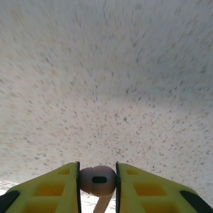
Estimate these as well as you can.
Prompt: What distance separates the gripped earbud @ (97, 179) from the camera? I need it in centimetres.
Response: ~8.4 centimetres

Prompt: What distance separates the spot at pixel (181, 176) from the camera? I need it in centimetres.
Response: ~19.7 centimetres

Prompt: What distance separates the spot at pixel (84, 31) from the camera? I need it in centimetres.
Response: ~19.8 centimetres

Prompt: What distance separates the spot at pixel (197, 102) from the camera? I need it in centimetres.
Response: ~19.9 centimetres

